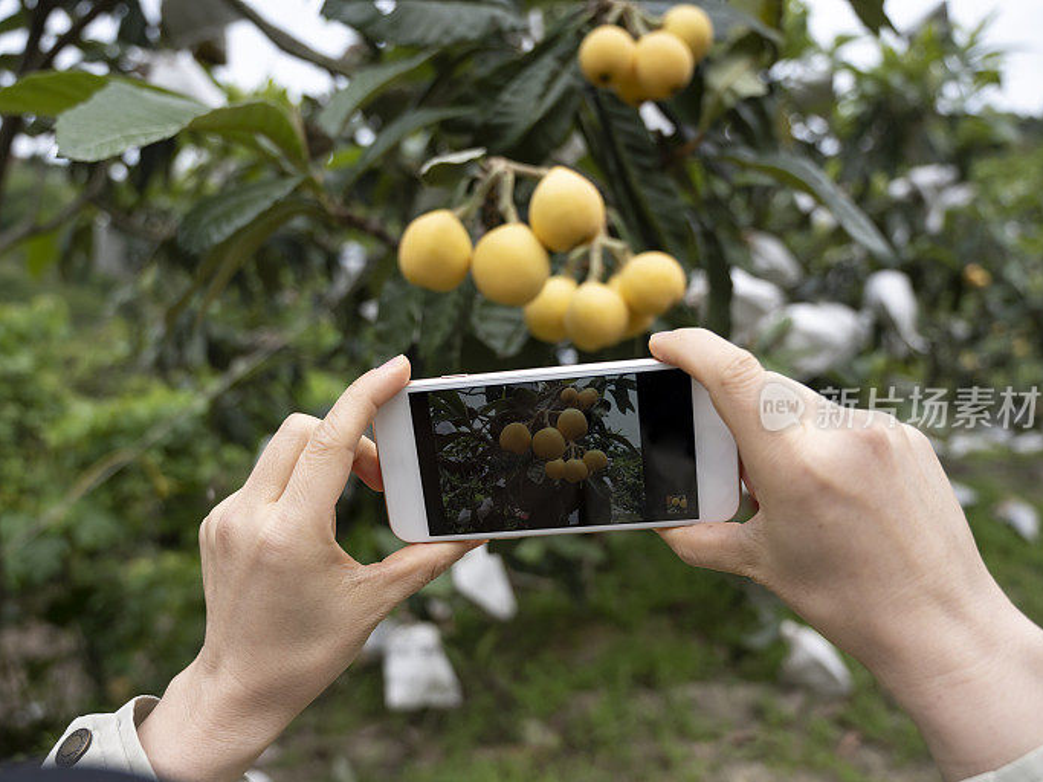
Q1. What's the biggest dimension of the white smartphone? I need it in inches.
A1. Roughly 5.7 inches.

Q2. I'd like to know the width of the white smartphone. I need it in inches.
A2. Roughly 2.6 inches.

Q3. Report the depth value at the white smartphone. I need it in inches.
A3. Roughly 17.2 inches.

